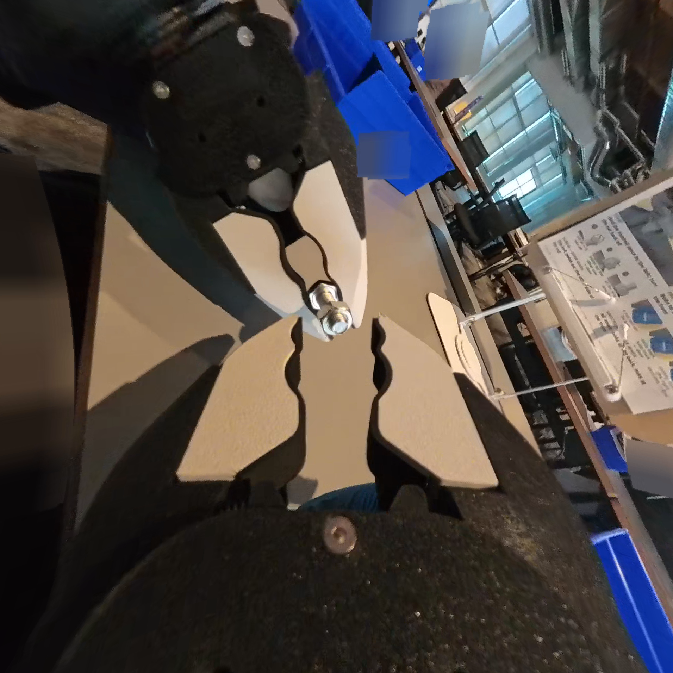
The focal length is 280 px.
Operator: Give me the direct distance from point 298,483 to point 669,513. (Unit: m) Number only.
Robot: 2.722
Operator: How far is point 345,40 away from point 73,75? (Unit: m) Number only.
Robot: 0.543
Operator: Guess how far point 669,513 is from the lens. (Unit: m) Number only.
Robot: 1.701
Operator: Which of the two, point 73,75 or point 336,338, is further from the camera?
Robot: point 336,338
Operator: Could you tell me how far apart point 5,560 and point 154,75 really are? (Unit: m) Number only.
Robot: 0.179
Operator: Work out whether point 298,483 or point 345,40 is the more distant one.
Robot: point 345,40
